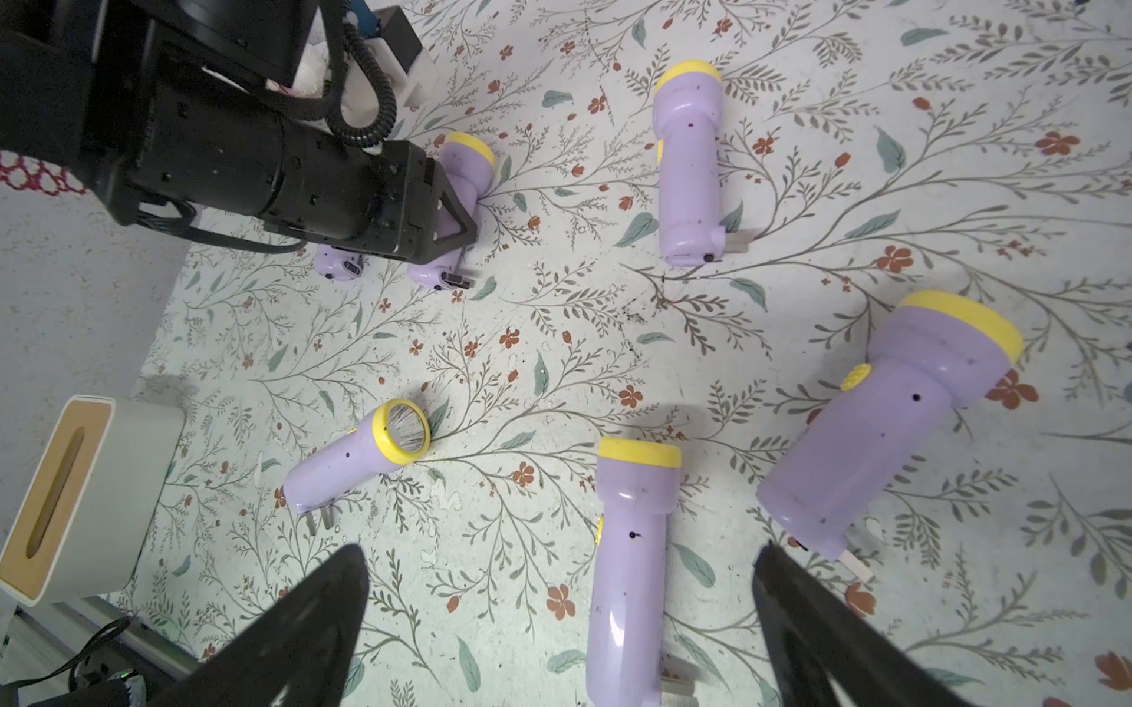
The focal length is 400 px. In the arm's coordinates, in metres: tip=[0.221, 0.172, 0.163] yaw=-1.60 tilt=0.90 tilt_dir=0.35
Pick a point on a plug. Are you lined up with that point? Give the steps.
Plug: pixel (455, 284)
Where the gripper would land if lowered straight down: (667, 537)
Error right in the picture ≈ -0.162 m
Error up in the picture ≈ 0.176 m
Picture right, in the arm's axes = (cos(yaw), sin(yaw)) = (cos(-1.60), sin(-1.60)) = (-0.029, -1.000)
Picture up, in the arm's axes = (-sin(yaw), cos(yaw)) = (1.000, -0.029)
Move = error right × picture right + error up × picture up = -0.162 × (-0.029, -1.000) + 0.176 × (1.000, -0.029) = (0.181, 0.157) m
Target = tip + move = (0.221, 0.172) + (0.181, 0.157) = (0.402, 0.329) m
Distance to move = √(0.181² + 0.157²) = 0.240 m
Lined up (within 0.02 m)? 0.240 ≥ 0.02, so no
